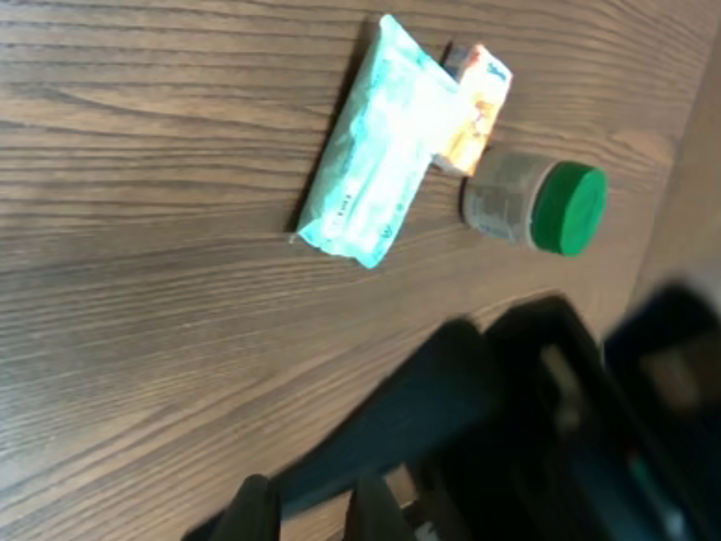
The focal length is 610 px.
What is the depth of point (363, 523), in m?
0.074
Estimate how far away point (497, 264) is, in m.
0.546
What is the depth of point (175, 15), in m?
0.259
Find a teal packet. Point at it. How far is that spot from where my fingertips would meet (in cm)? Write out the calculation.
Where the fingertips would meet: pixel (293, 505), depth ~ 9.5 cm
Teal packet: pixel (402, 114), depth ~ 34.3 cm
Ahead = object depth - fingertip depth = 34.3 - 9.5 = 24.8 cm
Right of the fingertips ~ 5.9 cm
Down from the fingertips ~ -13.4 cm
Total distance = sqrt(ahead**2 + right**2 + down**2) = sqrt(24.8**2 + 5.9**2 + (-13.4)**2) = 28.8 cm
